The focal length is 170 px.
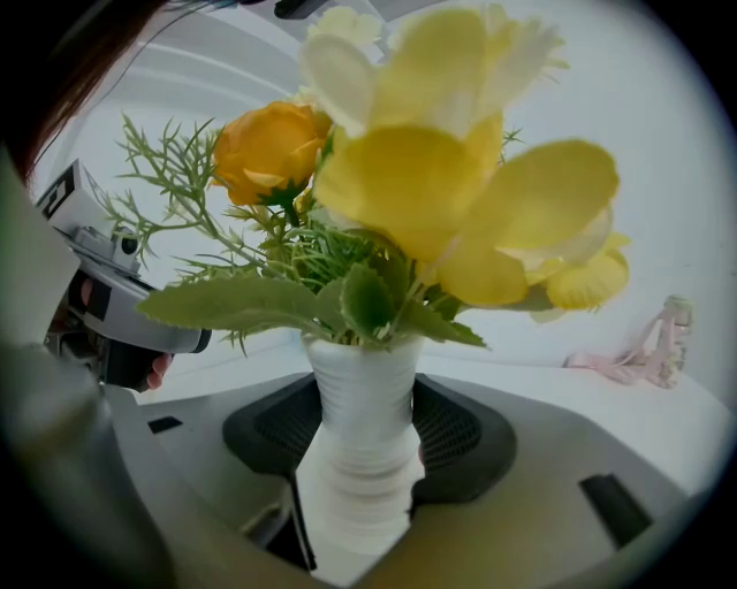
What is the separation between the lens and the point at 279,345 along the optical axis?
562 millimetres

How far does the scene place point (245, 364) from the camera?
0.420 meters

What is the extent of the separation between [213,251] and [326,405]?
0.555 m

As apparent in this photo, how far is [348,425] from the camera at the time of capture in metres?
0.075

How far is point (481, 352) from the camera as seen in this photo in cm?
38.6

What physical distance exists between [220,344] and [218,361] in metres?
0.053

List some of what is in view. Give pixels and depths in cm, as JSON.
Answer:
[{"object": "white ribbed vase", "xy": [359, 403], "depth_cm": 7.0}]

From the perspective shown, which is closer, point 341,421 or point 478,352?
point 341,421

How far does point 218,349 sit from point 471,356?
0.706 metres

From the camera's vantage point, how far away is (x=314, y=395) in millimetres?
81

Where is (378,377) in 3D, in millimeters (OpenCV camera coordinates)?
(4, 36, 67)

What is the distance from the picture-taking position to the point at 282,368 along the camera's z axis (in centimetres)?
41.2

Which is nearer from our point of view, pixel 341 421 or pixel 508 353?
pixel 341 421

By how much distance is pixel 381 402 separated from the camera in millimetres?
70

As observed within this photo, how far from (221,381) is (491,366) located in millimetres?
658

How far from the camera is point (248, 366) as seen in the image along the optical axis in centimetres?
40.7

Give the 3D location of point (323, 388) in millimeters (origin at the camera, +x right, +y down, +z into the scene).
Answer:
(-22, 47, 76)
